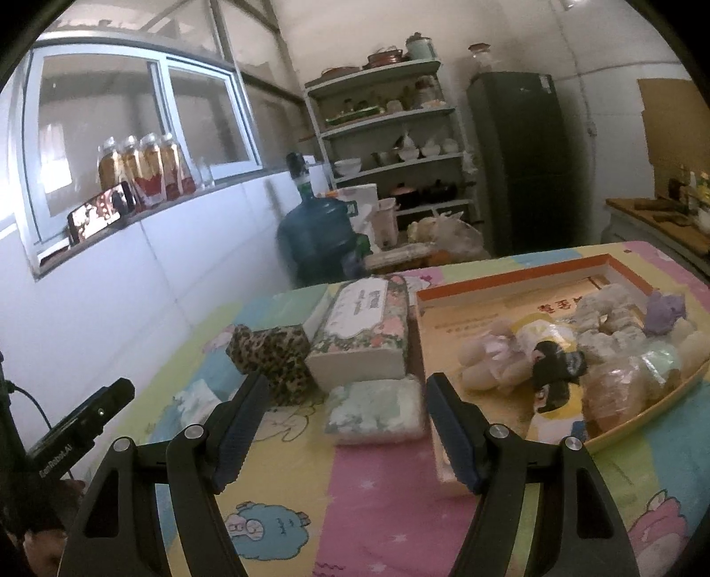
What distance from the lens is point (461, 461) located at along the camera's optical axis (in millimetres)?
69

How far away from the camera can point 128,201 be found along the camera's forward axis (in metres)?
0.355

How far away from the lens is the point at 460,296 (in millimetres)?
306

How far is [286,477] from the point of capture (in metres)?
0.185

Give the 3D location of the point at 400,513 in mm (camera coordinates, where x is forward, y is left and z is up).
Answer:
(138, -33, -137)

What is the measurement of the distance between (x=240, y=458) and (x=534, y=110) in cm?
203.7

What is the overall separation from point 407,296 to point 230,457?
0.252 m

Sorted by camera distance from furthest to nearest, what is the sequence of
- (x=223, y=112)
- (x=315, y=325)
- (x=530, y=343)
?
(x=223, y=112) → (x=315, y=325) → (x=530, y=343)

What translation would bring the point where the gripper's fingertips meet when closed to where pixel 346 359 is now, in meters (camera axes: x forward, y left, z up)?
(0.095, 0.003, -0.010)

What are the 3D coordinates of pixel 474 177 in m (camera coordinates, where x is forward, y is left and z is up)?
(1.630, -0.875, 0.884)

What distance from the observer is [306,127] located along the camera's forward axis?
186.9 centimetres

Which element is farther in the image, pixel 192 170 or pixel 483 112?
pixel 483 112

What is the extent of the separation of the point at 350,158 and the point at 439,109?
2.620 feet

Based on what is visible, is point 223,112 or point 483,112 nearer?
point 223,112

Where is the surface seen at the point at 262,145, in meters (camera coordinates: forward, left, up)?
(1.077, 0.401, 0.733)

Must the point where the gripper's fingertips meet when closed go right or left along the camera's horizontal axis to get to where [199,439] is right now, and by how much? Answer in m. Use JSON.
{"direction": "left", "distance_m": 0.046}

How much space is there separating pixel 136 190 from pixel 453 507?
0.655m

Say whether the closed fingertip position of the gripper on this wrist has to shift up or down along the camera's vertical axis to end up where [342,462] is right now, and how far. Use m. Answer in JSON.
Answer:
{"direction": "down", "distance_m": 0.086}

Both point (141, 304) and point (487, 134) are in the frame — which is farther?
point (487, 134)

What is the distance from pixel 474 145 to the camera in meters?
1.705

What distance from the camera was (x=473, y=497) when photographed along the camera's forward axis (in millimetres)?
130

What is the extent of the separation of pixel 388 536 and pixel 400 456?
6.4 cm

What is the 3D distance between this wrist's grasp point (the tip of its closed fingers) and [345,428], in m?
0.083

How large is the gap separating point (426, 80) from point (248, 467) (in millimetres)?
2382

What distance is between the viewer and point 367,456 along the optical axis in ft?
0.614

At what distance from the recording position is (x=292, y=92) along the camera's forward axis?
1.542m

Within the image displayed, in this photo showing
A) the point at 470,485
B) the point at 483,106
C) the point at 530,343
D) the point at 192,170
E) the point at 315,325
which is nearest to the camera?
the point at 470,485
